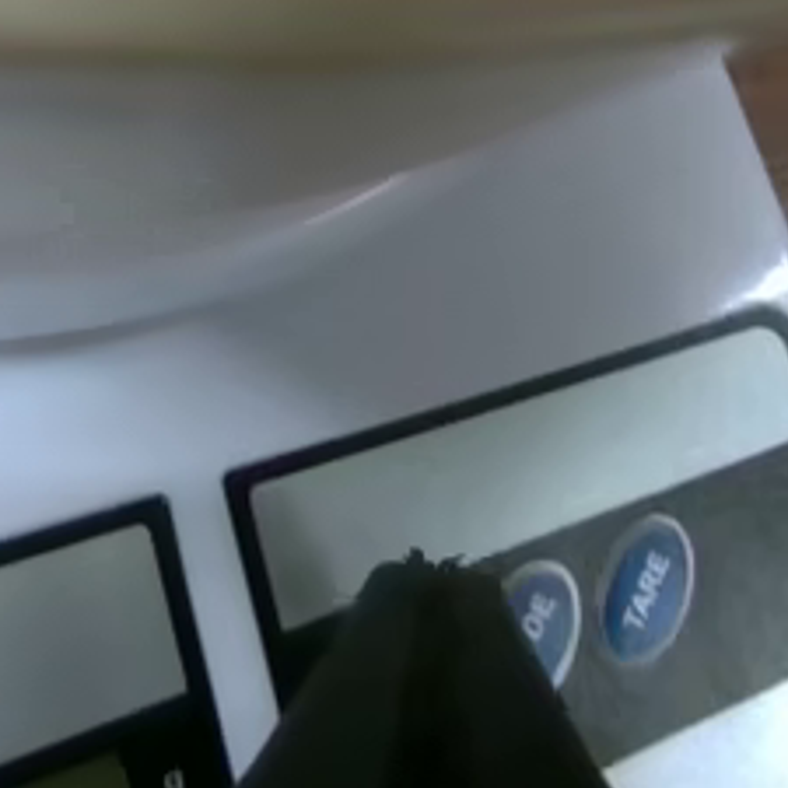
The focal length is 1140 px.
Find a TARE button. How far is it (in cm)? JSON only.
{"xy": [649, 569], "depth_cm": 11.7}
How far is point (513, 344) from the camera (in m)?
0.116
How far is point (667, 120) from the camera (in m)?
0.132
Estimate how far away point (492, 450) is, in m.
0.113
